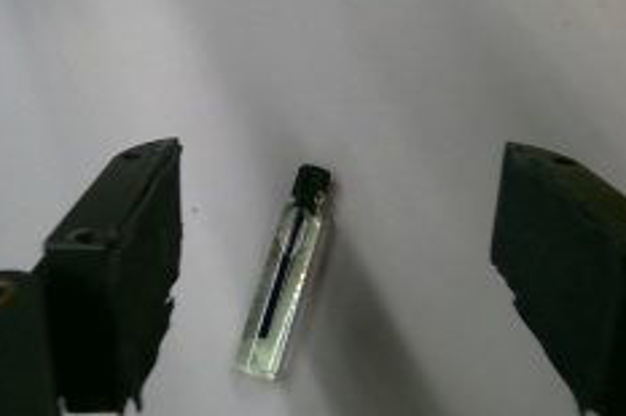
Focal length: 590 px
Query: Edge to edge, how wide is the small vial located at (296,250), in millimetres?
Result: roughly 11 millimetres
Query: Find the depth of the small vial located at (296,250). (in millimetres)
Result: roughly 141 millimetres
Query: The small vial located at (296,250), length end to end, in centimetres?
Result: roughly 5.0 centimetres
